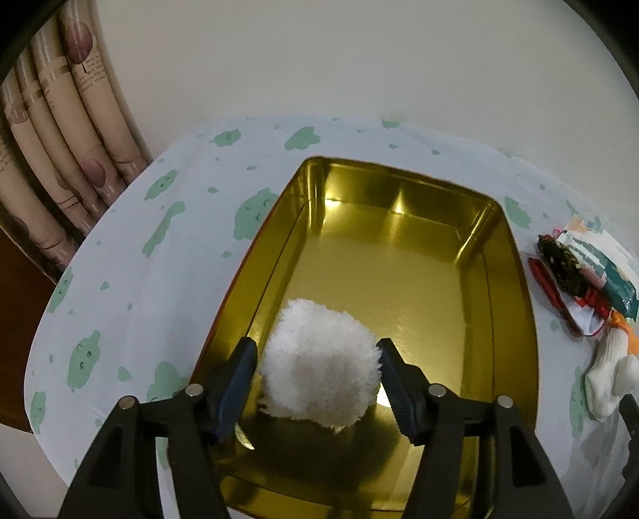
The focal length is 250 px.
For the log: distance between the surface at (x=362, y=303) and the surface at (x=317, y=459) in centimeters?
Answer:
11.0cm
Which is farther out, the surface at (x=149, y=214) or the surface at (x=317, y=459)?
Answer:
the surface at (x=149, y=214)
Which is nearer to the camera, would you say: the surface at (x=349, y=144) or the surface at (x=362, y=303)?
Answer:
the surface at (x=362, y=303)
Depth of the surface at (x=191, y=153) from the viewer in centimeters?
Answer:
30.8cm
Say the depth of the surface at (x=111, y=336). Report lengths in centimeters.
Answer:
15.3cm
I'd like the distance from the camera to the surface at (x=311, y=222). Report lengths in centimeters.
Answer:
21.2cm
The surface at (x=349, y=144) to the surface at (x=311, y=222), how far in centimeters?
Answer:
15.5cm
